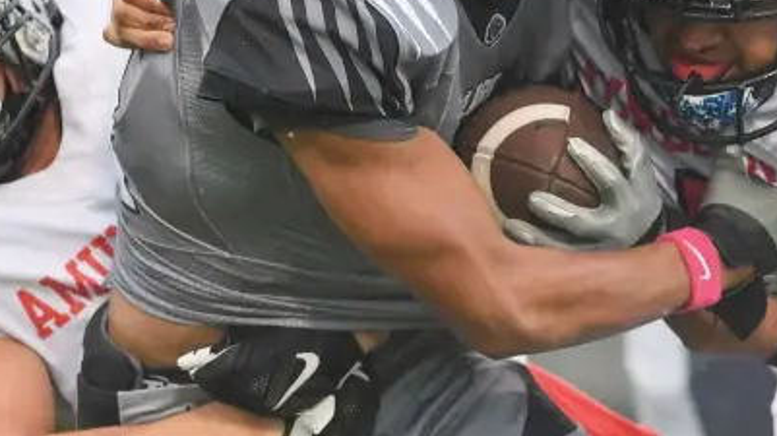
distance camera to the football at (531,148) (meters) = 2.00
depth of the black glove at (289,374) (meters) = 2.04
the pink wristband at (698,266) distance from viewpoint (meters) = 1.97
